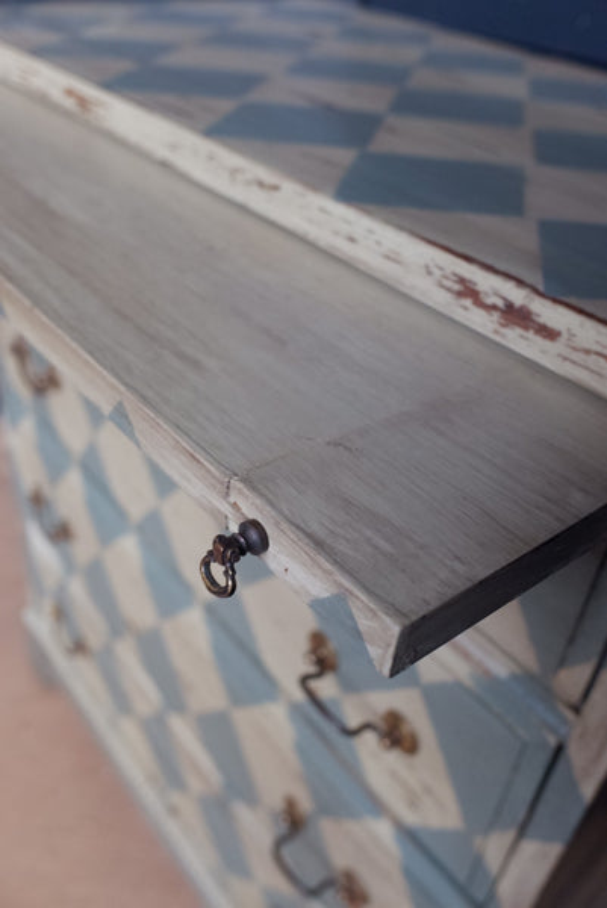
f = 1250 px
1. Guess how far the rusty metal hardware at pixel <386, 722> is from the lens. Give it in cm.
81.0 cm
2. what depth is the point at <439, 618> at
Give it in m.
0.538 m
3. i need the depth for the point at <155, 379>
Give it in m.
0.622 m
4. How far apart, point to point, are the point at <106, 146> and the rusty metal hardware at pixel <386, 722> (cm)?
42.9 cm
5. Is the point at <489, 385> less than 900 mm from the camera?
yep
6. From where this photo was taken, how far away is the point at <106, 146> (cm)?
84.7 cm
